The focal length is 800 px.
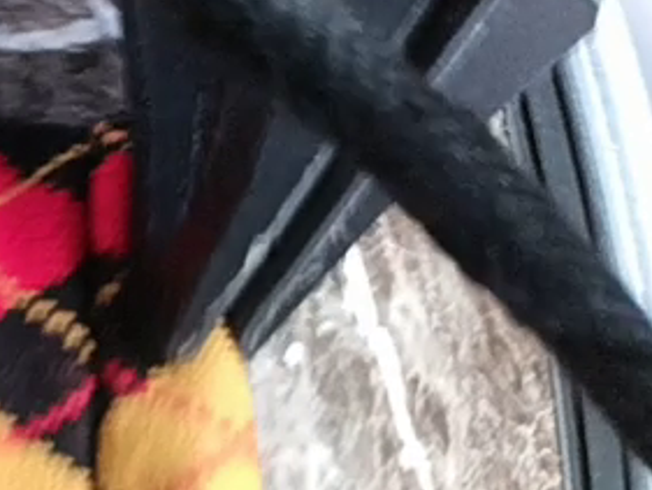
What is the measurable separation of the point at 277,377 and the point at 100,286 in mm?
44

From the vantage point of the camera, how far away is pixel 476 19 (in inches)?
3.84

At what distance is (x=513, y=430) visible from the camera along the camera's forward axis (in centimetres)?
20.1

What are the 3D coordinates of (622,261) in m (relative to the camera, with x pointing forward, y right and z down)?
(0.270, 0.105, 0.004)

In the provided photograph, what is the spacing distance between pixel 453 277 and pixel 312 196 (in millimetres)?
96

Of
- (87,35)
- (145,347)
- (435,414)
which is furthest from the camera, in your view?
(435,414)

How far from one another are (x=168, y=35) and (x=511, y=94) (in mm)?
51

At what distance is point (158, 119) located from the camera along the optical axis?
117 millimetres

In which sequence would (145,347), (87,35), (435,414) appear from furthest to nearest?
(435,414) > (87,35) > (145,347)

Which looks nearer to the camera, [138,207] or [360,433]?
[138,207]

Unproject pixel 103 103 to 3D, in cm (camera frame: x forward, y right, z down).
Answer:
(14.0, -4.0, -2.6)

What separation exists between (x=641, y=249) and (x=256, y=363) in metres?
0.190

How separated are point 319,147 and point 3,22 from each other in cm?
6.9

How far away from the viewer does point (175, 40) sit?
0.118 metres

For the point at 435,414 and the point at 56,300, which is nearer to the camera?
the point at 56,300

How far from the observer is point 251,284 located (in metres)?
0.116

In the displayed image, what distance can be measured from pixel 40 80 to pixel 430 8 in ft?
0.232

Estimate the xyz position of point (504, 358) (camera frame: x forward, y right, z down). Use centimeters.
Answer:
(20.7, 4.8, 2.9)

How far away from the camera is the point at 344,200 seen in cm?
10.9

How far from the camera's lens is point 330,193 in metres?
0.109

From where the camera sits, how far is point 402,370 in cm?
17.6

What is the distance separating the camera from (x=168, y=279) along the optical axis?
0.110 meters
